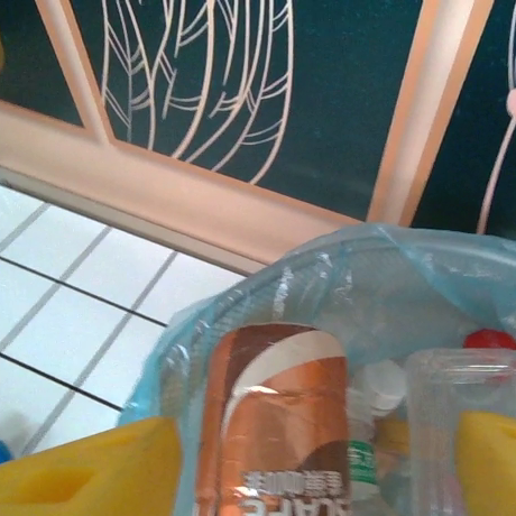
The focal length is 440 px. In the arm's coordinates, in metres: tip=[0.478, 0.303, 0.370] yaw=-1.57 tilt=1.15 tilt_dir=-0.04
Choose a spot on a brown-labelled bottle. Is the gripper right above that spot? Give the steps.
Brown-labelled bottle: pixel (278, 426)
Spot straight below the gripper: (299, 504)
Offset right in the image ≈ -0.007 m
Offset up in the image ≈ 0.024 m
Image right, in the arm's axes = (cos(yaw), sin(yaw)) = (cos(-1.57), sin(-1.57)) = (0.001, -1.000)
Image up, in the arm's axes = (-sin(yaw), cos(yaw)) = (1.000, 0.001)
Move = offset right * image right + offset up * image up = -0.007 * (0.001, -1.000) + 0.024 * (1.000, 0.001) = (0.024, 0.007) m
New position = tip + move = (0.478, 0.303) + (0.024, 0.007) = (0.502, 0.310) m
Length of the move = sqrt(0.024^2 + 0.007^2) = 0.025 m
Lined up (within 0.02 m)? 0.025 >= 0.02, so no
